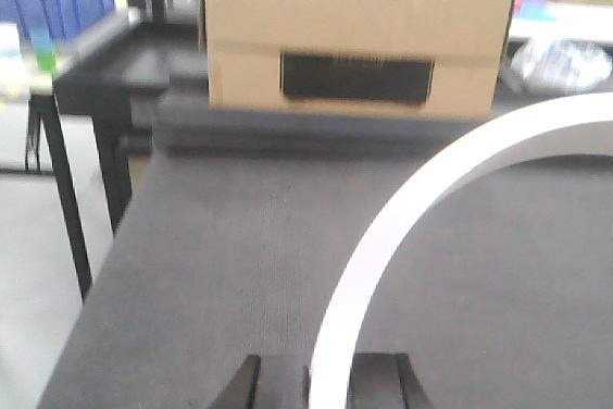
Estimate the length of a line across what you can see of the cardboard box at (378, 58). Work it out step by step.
Actual size ≈ 46.3 cm
Endpoints: (209, 58), (499, 58)
Apparent size = 499 − 209 = 290 px
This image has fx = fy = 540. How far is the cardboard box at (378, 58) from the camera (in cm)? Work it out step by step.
Distance = focal length × actual size / apparent size = 540 × 46.3 / 290 = 86.2 cm
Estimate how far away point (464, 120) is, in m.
0.91
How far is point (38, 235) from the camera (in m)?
2.02
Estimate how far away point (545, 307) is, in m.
0.63
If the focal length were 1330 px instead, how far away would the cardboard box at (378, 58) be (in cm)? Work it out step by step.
Distance = focal length × actual size / apparent size = 1330 × 46.3 / 290 = 212.3 cm
